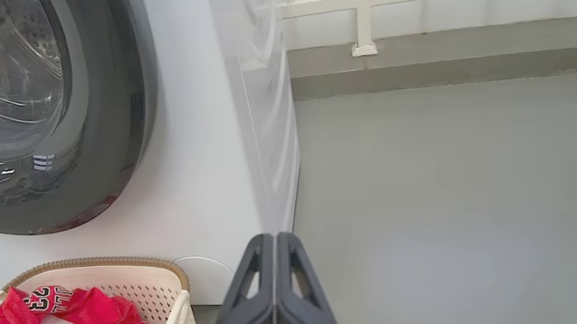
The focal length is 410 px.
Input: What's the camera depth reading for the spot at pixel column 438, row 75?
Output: approximately 121.7cm
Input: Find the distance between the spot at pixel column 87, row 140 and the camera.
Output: approximately 44.3cm
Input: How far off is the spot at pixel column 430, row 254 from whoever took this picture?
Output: approximately 68.7cm
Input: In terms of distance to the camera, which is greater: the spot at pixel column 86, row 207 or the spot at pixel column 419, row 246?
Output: the spot at pixel column 419, row 246
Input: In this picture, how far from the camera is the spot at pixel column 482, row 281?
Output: approximately 62.4cm
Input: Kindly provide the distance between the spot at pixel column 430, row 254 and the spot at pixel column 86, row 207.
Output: approximately 53.9cm
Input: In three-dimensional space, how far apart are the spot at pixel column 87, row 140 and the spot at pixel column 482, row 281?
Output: approximately 58.9cm
